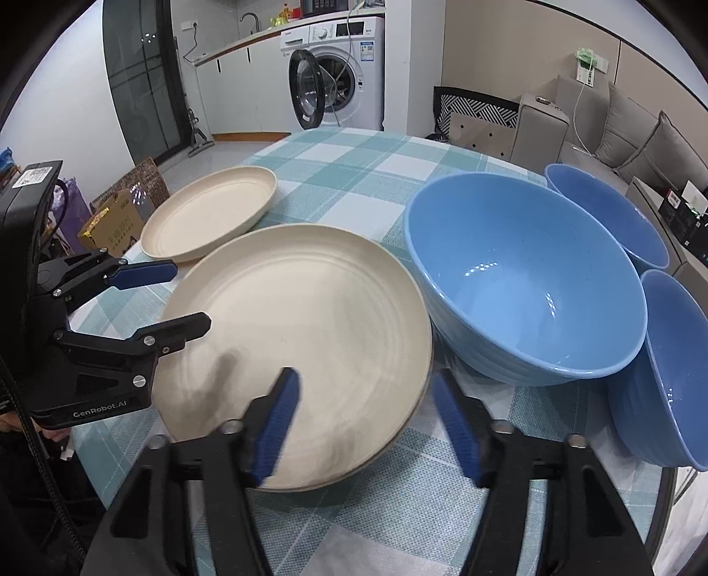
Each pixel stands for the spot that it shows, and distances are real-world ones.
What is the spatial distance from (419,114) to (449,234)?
4.680 feet

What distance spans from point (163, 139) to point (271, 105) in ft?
3.614

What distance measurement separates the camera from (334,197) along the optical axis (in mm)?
312

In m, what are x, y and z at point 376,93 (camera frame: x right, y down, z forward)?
(0.045, -1.041, 1.022)

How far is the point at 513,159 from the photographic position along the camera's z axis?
79.1 centimetres

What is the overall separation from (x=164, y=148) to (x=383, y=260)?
2.605m

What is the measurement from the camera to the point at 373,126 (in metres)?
1.177

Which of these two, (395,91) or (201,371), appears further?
(395,91)

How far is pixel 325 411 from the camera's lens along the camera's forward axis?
160 mm

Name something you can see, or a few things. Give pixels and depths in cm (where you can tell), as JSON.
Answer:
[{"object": "side bowl", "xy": [673, 368]}, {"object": "big blue bowl", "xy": [527, 284], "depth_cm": 19.4}]

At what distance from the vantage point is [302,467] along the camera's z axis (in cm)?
12.9

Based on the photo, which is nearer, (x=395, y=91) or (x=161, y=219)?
(x=161, y=219)

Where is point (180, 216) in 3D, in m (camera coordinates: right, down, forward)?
(-0.266, -0.130, 0.304)

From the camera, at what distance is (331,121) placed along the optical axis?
1.234 metres

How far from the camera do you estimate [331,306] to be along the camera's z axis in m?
0.203

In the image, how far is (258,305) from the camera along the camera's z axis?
20.5cm

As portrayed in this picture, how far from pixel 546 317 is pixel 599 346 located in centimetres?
6.1

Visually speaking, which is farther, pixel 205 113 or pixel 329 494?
pixel 205 113
